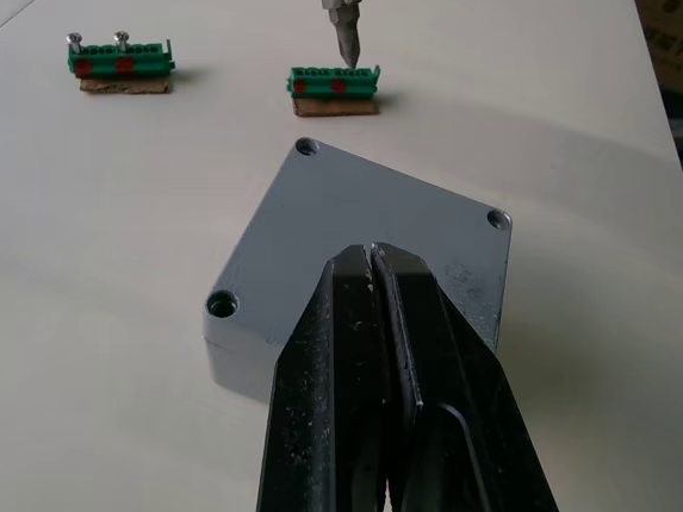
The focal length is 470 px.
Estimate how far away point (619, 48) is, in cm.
34.5
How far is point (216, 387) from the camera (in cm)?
16.3
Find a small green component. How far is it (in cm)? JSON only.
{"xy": [306, 82], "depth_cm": 24.0}
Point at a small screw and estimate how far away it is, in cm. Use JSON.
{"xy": [122, 36], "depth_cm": 22.3}
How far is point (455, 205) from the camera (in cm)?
15.4
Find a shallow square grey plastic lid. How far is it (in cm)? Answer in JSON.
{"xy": [330, 199], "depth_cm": 14.9}
